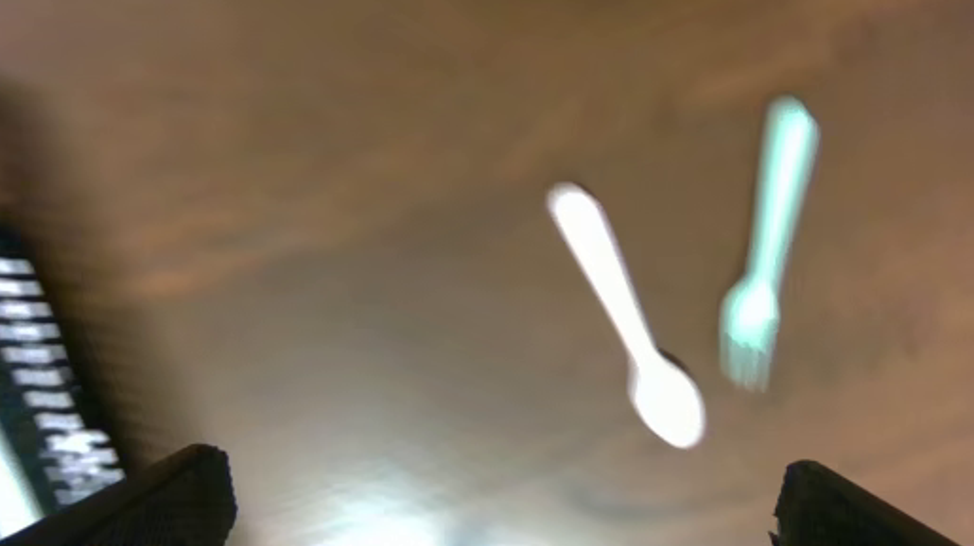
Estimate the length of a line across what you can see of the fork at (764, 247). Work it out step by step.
True span ≈ 16.2 cm
Edge pixels: (736, 382), (795, 101)
Span in the image = √((795 − 736)² + (382 − 101)²) = 287 px
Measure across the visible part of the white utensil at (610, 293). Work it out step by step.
True span ≈ 16.7 cm
Edge pixels: (554, 187), (690, 444)
Span in the image = √((690 − 554)² + (444 − 187)²) = 291 px
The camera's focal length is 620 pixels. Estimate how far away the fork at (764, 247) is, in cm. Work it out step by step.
Depth = focal length × true span / span in the image = 620 × 16.2 / 287 = 35.0 cm
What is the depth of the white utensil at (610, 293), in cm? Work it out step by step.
Depth = focal length × true span / span in the image = 620 × 16.7 / 291 = 35.6 cm
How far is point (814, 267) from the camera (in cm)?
34.9
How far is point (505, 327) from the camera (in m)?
0.346
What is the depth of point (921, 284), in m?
0.351
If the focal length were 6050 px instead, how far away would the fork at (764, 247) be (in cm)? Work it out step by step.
Depth = focal length × true span / span in the image = 6050 × 16.2 / 287 = 341.5 cm
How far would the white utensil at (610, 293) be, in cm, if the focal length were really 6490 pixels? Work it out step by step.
Depth = focal length × true span / span in the image = 6490 × 16.7 / 291 = 372.5 cm
